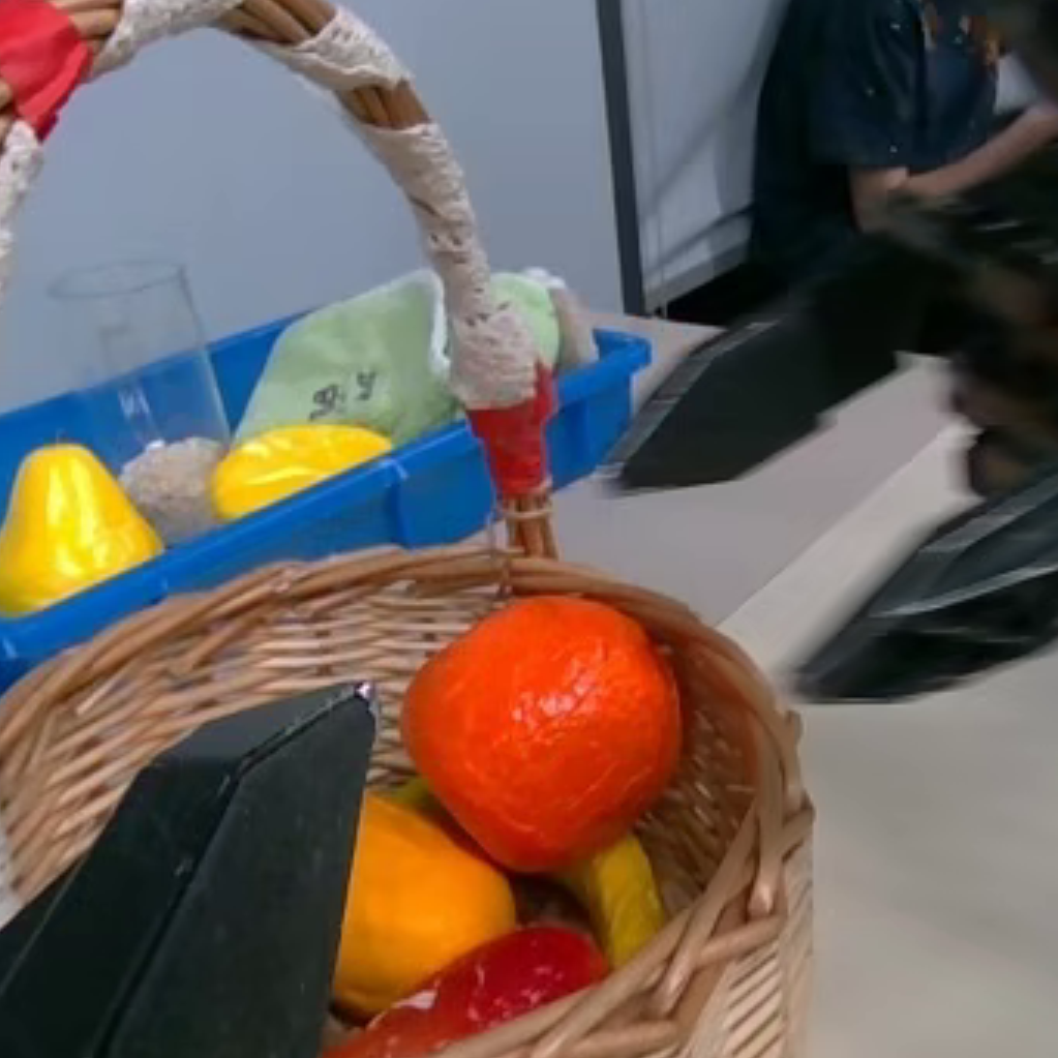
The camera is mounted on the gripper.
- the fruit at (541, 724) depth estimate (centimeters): 30
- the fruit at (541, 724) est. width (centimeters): 6
